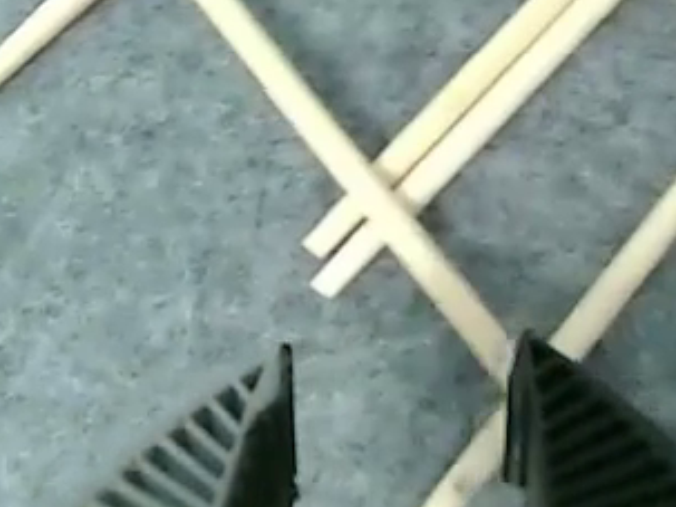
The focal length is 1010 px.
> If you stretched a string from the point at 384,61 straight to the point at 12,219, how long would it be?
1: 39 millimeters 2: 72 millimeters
2
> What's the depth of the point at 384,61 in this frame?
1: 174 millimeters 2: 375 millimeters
1
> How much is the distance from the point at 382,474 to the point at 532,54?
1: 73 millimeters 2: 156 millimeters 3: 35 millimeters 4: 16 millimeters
1
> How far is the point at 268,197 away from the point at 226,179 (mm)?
8 millimeters
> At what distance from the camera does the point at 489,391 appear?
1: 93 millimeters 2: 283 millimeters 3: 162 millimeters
3
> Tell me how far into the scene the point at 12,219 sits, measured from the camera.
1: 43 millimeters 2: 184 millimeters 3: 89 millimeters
2
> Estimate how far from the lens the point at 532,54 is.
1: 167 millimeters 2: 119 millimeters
1
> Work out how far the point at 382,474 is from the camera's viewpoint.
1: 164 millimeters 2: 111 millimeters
1
